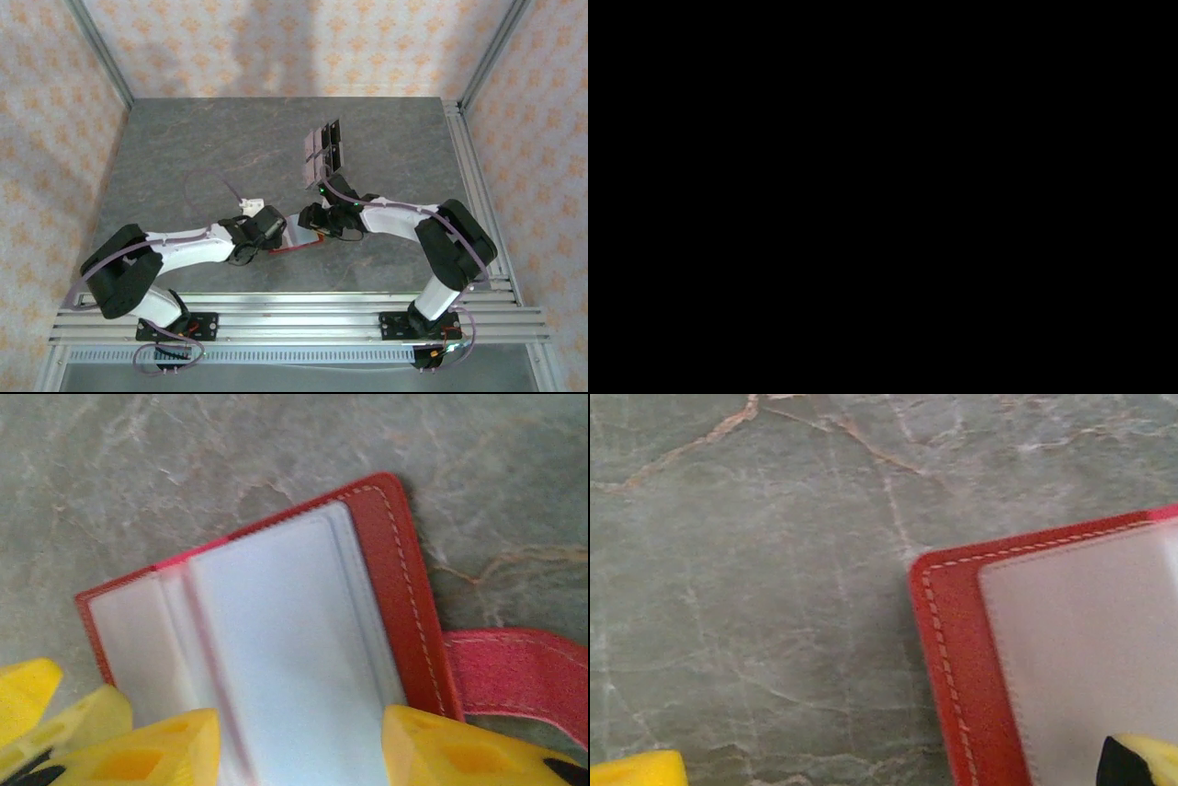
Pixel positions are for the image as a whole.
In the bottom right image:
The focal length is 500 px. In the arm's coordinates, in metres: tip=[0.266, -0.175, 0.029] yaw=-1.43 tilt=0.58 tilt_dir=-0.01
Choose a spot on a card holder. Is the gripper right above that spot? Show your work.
Card holder: pixel (949, 690)
Where the gripper would land: (884, 741)
Error right in the image ≈ 0.015 m
Error up in the image ≈ 0.011 m
Image right, in the arm's axes = (cos(yaw), sin(yaw)) = (cos(-1.43), sin(-1.43)) = (0.140, -0.990)
Image up, in the arm's axes = (-sin(yaw), cos(yaw)) = (0.990, 0.140)
Move = error right · image right + error up · image up = 0.015 · (0.140, -0.990) + 0.011 · (0.990, 0.140) = (0.013, -0.013) m
Goal = tip + move = (0.266, -0.175) + (0.013, -0.013) = (0.279, -0.188) m
Length of the move = √(0.013² + (-0.013)²) = 0.018 m
Lined up (within 0.02 m)? 0.018 < 0.02, so yes
